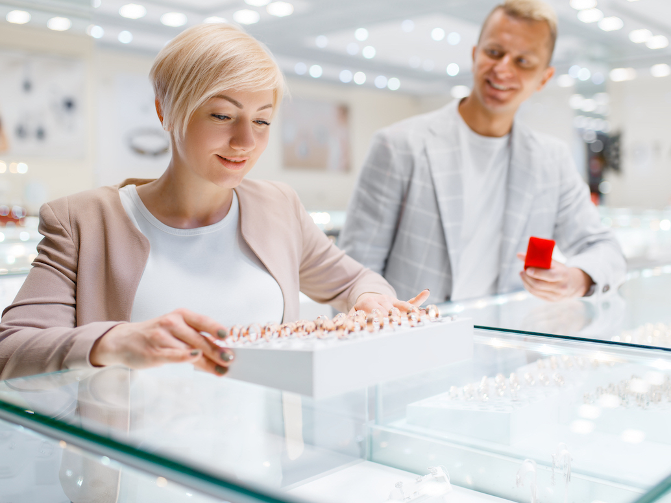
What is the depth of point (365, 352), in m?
0.792
